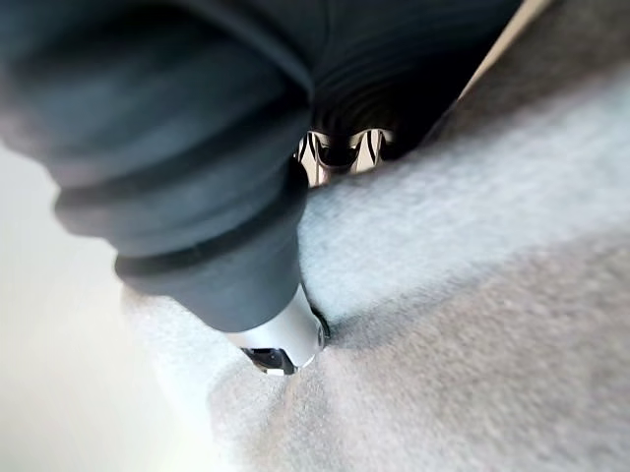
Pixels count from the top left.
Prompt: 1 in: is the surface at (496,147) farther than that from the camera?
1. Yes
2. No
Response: 1

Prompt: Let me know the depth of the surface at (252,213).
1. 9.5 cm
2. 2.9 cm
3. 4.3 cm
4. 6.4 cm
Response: 4

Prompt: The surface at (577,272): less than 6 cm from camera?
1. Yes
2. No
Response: 2

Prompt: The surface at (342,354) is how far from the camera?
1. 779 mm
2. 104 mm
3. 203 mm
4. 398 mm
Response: 2

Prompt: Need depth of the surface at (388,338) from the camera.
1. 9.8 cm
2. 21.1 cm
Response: 1

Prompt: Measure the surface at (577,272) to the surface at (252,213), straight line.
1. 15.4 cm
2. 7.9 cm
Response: 2

